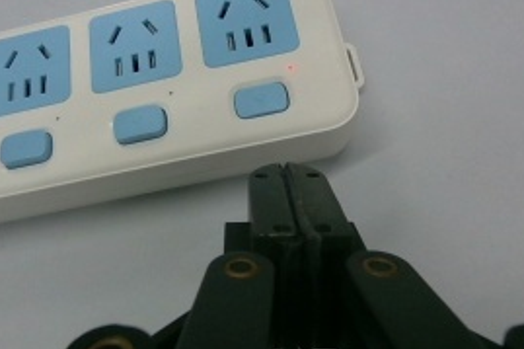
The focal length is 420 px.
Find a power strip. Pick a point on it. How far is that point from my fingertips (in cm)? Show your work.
Where the fingertips would meet: pixel (285, 197), depth ≈ 11.4 cm
Power strip: pixel (131, 94), depth ≈ 15.0 cm
Forward = object depth - fingertip depth = 15.0 - 11.4 = 3.6 cm
Right of the fingertips ≈ -5.2 cm
Down from the fingertips ≈ -3.4 cm
Total distance = √(forward² + right² + down²) = √(3.6² + (-5.2)² + (-3.4)²) = 7.2 cm
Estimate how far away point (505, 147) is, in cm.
15.8
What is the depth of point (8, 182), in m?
0.147
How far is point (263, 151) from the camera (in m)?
0.145
